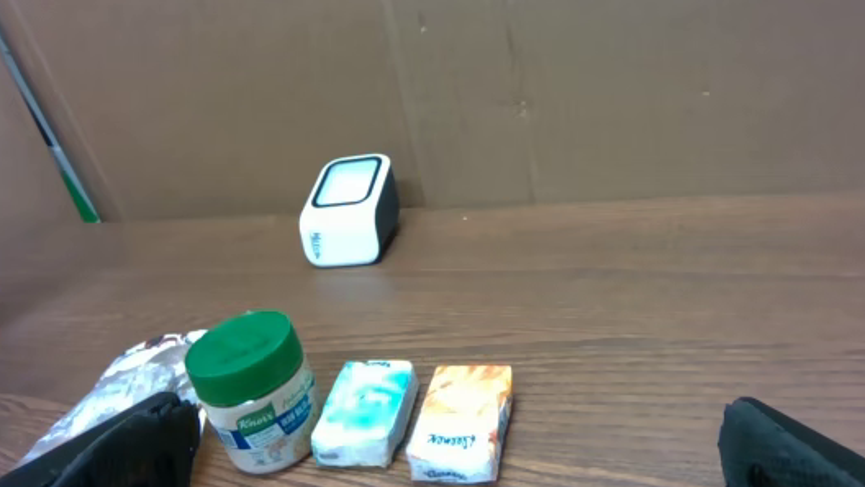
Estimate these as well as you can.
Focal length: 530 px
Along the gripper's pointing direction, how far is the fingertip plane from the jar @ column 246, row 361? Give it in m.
0.177
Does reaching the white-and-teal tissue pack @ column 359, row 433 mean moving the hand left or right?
left
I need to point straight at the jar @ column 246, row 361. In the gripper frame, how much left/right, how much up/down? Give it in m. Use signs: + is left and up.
0.131, -0.129
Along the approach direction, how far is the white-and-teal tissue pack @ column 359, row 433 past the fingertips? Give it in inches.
6.7
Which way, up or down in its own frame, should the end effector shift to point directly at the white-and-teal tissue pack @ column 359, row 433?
down
